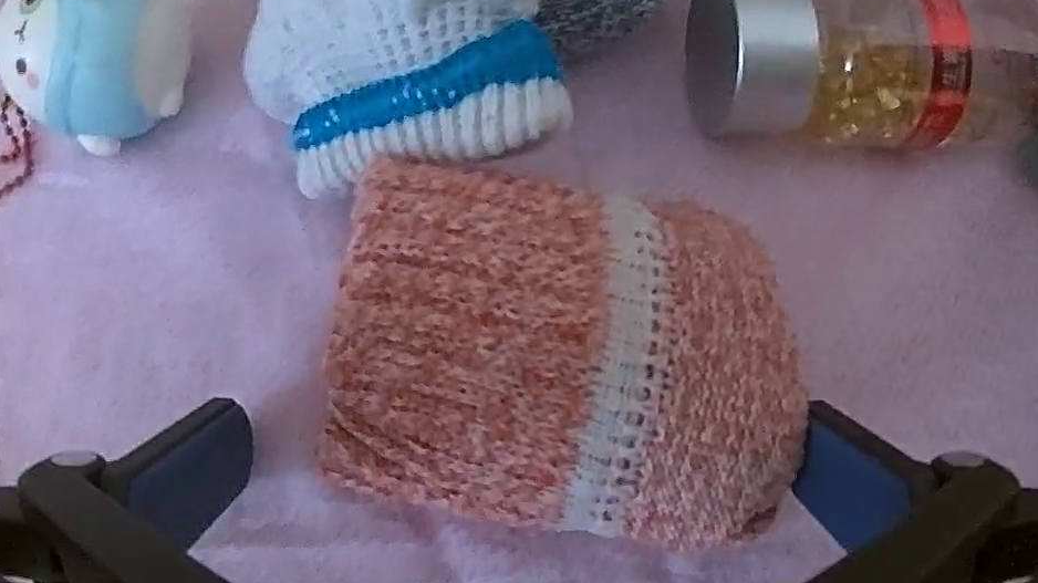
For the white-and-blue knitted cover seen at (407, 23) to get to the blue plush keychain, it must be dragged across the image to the left.
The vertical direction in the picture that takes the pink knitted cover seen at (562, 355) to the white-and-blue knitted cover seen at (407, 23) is up.
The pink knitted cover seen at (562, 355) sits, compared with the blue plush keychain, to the right in the photo.
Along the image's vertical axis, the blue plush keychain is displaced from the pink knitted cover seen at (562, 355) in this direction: up.
